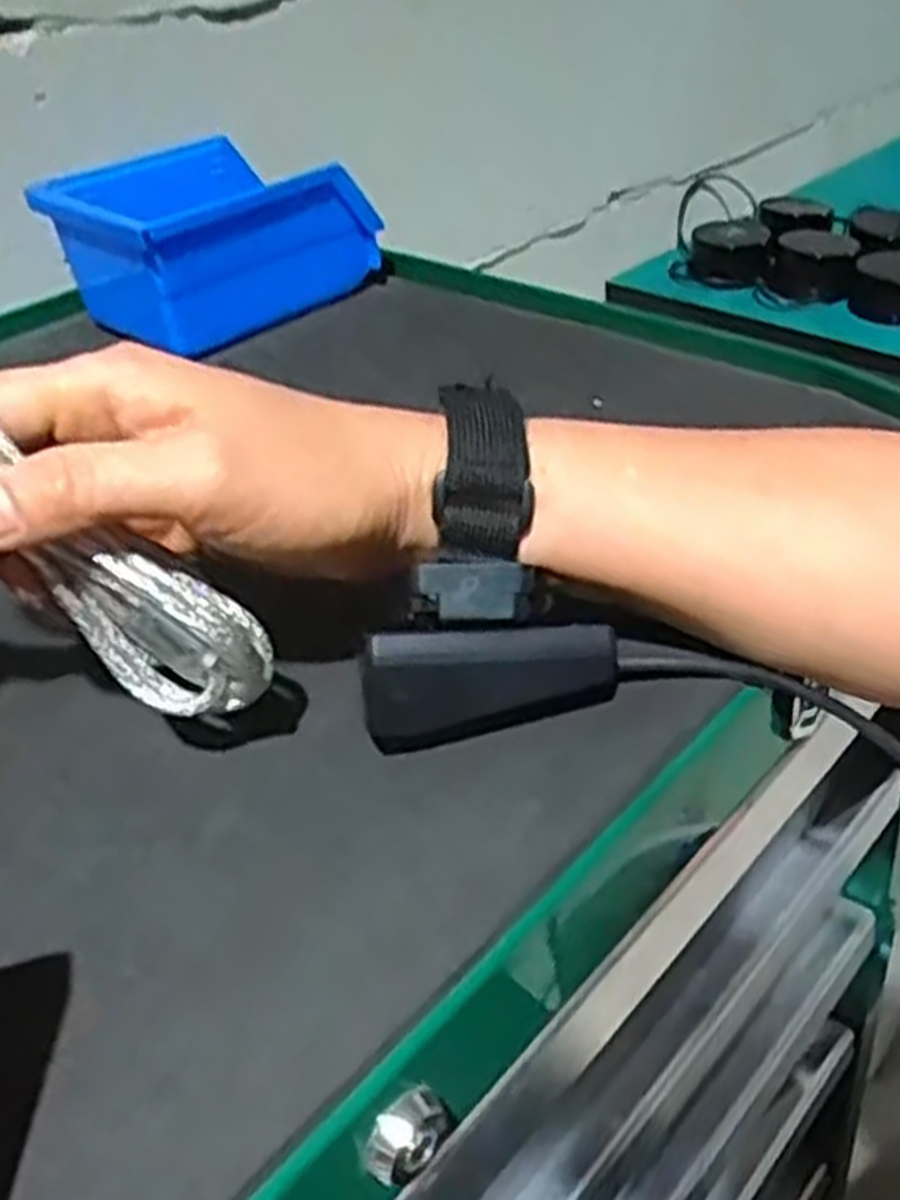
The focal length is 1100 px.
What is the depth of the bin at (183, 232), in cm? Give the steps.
Edges: (76, 286), (376, 209)
Actual size ≈ 16.3 cm
Size in the image = √((376 − 76)² + (286 − 209)²) = 310 px
Distance = focal length × actual size ÷ size in the image = 1100 × 16.3 ÷ 310 = 57.8 cm
